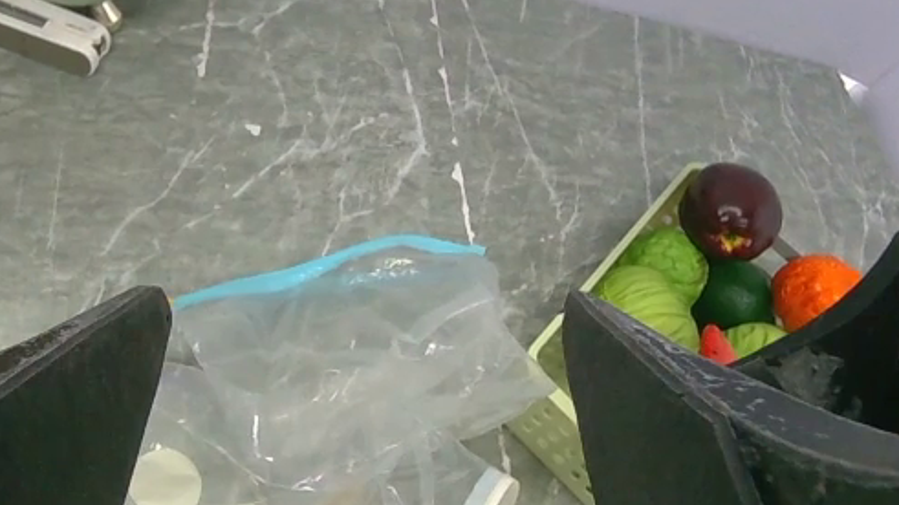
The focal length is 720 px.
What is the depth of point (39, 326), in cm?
43.9
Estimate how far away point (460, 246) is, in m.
0.527
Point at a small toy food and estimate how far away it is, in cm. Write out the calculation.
Location: (810, 284)
Opposite edges: (775, 307), (843, 261)
Size in the image = sqrt((843 - 775)^2 + (307 - 261)^2) = 82 px
True size ≈ 6.1 cm
Distance = focal length * true size / size in the image = 720 * 6.1 / 82 = 53.6 cm
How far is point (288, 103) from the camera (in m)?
0.605
